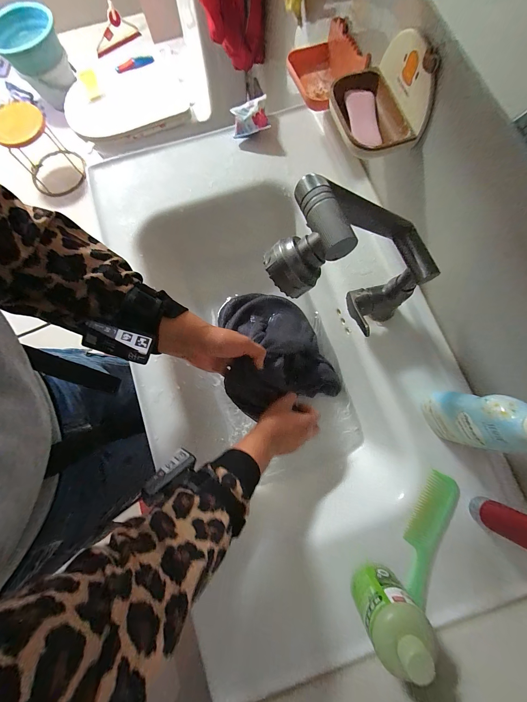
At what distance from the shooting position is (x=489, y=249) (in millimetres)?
507

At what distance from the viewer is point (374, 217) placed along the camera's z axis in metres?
0.278

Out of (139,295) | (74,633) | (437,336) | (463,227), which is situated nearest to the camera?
(74,633)

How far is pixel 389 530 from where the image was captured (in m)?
0.403

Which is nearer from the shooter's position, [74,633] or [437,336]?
[74,633]

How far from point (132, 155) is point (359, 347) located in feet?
1.898

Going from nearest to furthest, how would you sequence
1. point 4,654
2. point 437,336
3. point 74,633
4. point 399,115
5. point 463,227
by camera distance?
1. point 4,654
2. point 74,633
3. point 399,115
4. point 437,336
5. point 463,227

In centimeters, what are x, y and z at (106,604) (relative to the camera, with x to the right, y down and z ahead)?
(-10.4, 16.8, 17.5)

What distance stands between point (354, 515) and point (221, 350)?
347 mm

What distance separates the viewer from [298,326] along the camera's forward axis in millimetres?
543

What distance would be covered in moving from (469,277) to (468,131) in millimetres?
305

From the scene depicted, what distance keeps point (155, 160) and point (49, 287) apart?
409 mm

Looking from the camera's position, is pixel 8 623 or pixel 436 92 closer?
pixel 8 623

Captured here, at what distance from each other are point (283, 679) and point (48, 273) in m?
0.573

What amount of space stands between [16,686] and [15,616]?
34 mm

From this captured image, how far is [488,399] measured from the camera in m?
0.298

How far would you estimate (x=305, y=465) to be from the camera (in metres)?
0.509

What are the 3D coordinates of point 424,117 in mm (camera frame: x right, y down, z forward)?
(212, -308, 349)

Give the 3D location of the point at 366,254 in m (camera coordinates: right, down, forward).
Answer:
(0.179, -0.167, 0.459)

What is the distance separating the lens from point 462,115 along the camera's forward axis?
329 millimetres

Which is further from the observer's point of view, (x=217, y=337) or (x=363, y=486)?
(x=363, y=486)

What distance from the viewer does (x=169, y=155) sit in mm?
531

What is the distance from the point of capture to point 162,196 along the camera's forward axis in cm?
51.0
